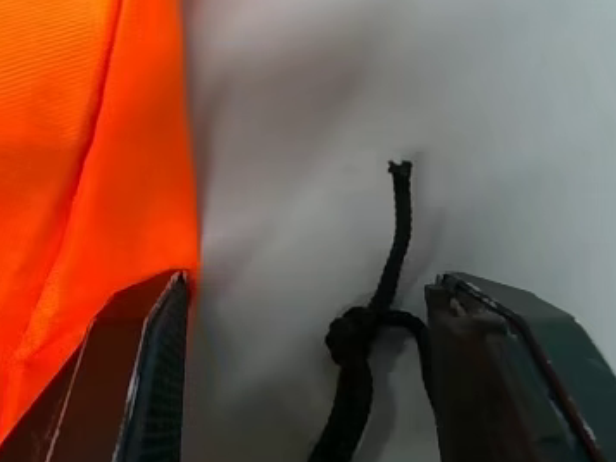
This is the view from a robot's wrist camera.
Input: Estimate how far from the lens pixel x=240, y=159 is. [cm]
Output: 11.0 cm.
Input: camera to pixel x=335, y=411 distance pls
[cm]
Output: 10.1 cm.
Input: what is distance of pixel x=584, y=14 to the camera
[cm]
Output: 12.9 cm.
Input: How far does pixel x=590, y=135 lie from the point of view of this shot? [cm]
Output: 12.1 cm.
